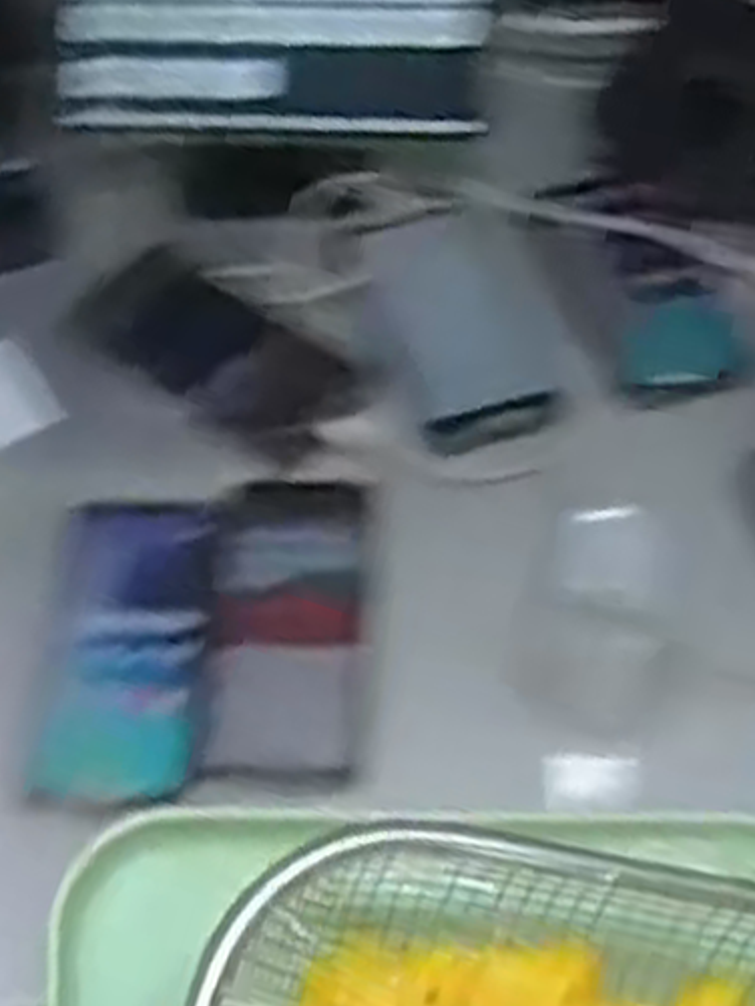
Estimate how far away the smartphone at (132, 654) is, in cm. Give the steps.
Edge pixels: (145, 502), (104, 806)
Real size across the view ≈ 14.8 cm
Apparent size = √((145 − 104)² + (806 − 502)²) = 307 px
Focal length ≈ 1610 px
Depth = focal length × real size / apparent size = 1610 × 14.8 / 307 = 77.6 cm
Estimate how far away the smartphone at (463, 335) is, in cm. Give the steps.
Edge pixels: (428, 216), (500, 439)
Real size across the view ≈ 13.3 cm
Apparent size = √((500 − 428)² + (439 − 216)²) = 234 px
Depth = focal length × real size / apparent size = 1610 × 13.3 / 234 = 91.5 cm
